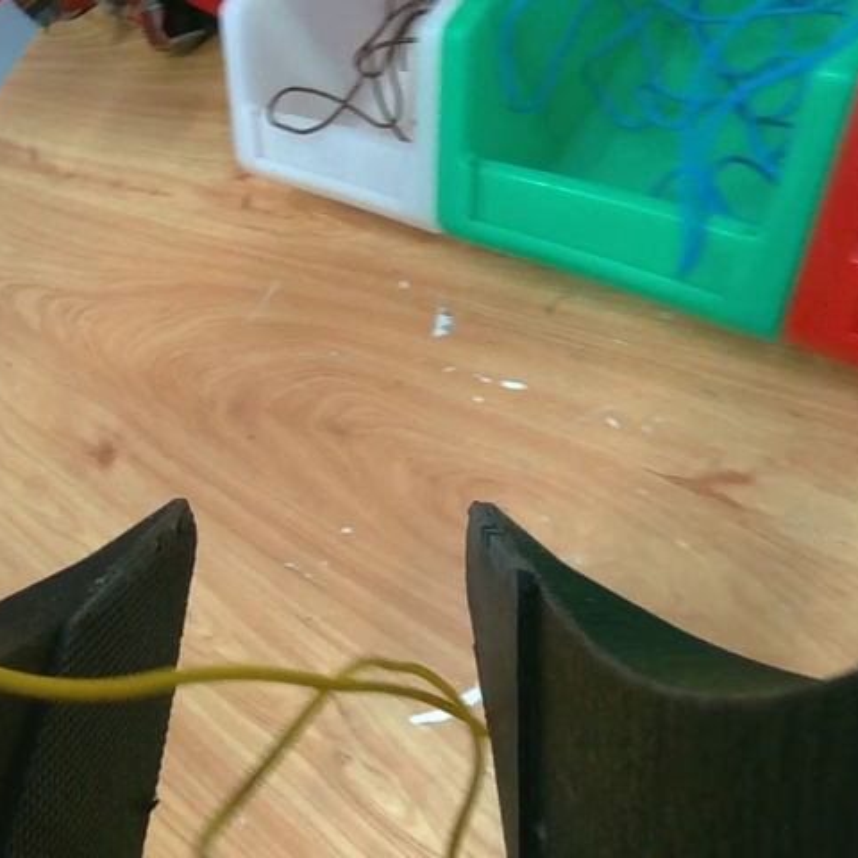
From the wrist camera view, is the white bin at 294,40 on the gripper's left side?
Answer:
Yes.
Measured only along the gripper's pointing direction, how far away from the fingertips is the white bin at 294,40?
Answer:
25.4 cm.
